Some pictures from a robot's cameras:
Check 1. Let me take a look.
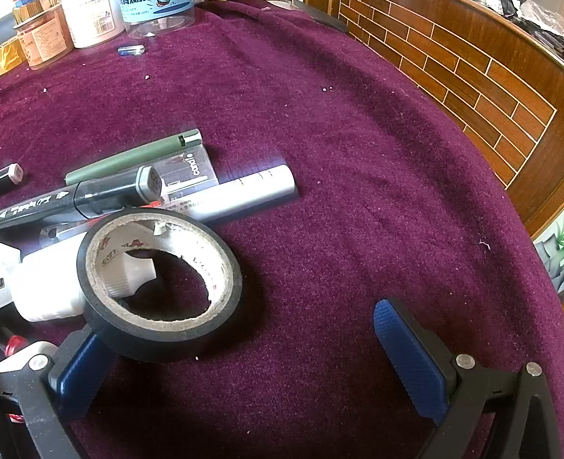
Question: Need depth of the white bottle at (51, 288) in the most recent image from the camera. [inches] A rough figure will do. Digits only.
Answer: 3

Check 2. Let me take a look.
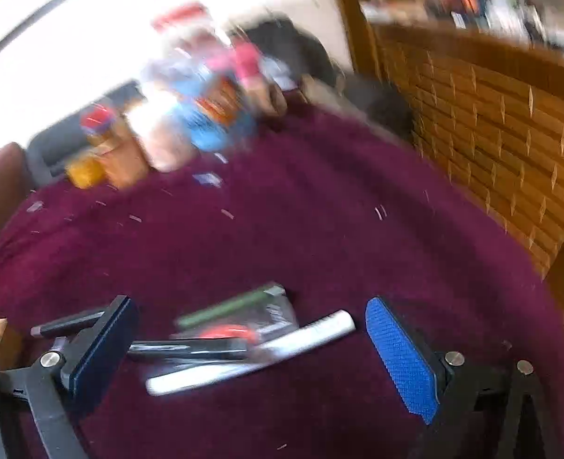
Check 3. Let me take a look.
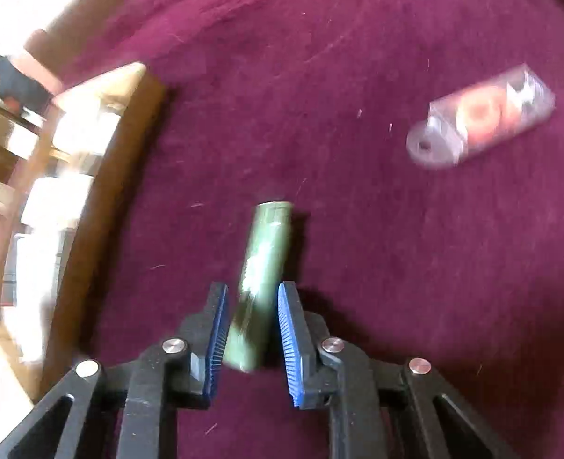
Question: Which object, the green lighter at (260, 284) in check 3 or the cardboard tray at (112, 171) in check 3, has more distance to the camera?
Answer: cardboard tray

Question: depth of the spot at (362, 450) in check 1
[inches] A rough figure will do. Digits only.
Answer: 3

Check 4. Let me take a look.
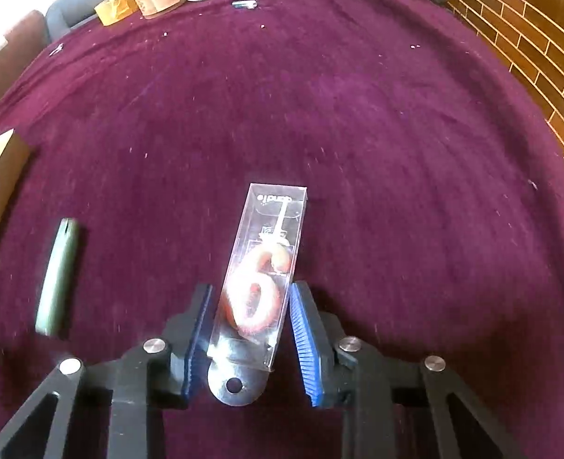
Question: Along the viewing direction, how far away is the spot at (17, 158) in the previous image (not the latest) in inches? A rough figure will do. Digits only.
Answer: 25

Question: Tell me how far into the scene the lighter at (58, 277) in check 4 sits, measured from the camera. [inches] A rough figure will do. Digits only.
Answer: 6

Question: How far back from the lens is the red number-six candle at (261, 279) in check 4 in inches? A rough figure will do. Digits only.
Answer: 5

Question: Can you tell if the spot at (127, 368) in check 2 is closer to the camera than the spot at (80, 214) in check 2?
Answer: yes

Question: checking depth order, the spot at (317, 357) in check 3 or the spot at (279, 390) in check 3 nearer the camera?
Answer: spot at (317, 357) in check 3

